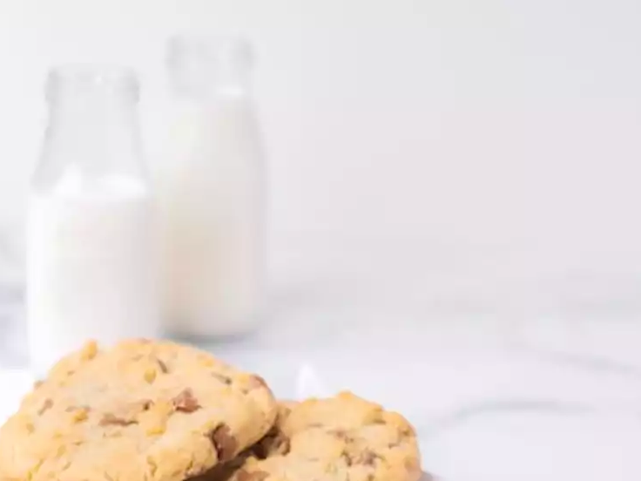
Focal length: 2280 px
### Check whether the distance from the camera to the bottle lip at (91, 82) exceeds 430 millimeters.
yes

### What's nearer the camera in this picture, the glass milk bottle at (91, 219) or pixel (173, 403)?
It looks like pixel (173, 403) is nearer.

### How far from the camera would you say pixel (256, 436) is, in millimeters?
About 856 millimeters.

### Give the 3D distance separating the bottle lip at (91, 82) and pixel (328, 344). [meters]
It comes to 0.201 meters.

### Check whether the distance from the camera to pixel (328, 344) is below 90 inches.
yes

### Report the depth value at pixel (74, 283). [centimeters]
It's roughly 105.8 centimeters from the lens.

